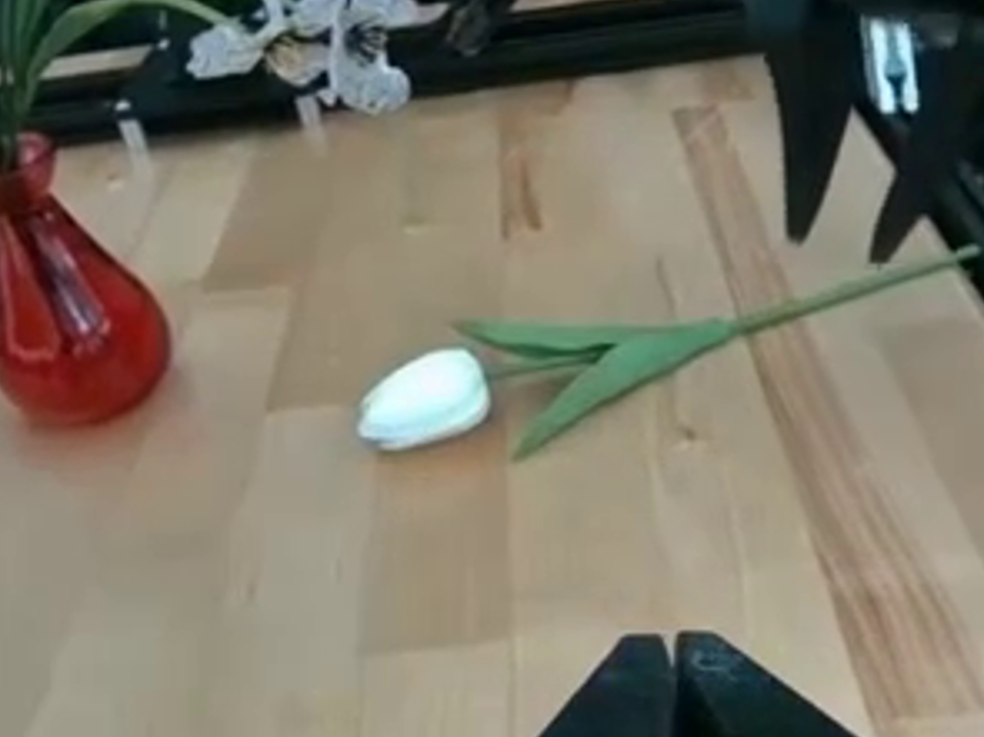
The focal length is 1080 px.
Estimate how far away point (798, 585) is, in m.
0.326
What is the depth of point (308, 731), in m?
0.305
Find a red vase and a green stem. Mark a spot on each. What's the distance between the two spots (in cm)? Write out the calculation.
Red vase: pixel (75, 328), depth ≈ 41.2 cm
Green stem: pixel (802, 308), depth ≈ 43.7 cm
Offset in the image plane ≈ 28.4 cm
Depth offset = 43.7 − 41.2 = 2.5 cm
Straight-line distance = √(offset in the image plane² + depth offset²) = √(28.4² + 2.5²) = 28.5 cm
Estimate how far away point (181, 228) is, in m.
0.561
